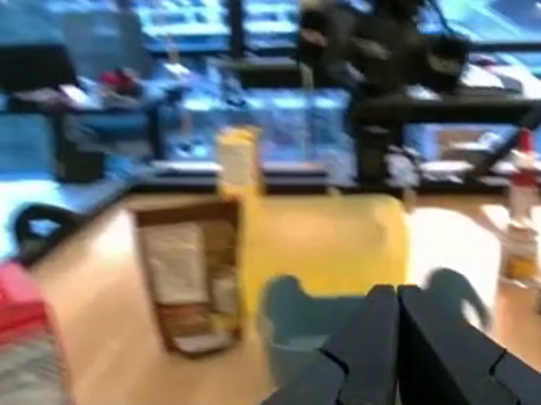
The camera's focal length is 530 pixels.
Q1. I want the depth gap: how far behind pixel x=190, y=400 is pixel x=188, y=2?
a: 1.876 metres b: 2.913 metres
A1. b

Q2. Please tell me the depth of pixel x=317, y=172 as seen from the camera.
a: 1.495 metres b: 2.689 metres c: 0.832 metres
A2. c

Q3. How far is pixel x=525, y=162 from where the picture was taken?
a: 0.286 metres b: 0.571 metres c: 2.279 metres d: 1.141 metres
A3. b

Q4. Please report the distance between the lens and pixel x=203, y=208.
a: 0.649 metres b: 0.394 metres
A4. b

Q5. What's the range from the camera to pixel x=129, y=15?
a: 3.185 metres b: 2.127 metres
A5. a

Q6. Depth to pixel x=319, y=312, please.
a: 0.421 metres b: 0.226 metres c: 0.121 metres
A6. a

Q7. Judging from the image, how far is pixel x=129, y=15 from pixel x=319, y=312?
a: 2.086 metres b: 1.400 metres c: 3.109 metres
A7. c

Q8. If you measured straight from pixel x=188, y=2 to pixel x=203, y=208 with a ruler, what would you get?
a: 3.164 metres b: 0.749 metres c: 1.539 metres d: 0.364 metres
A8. a

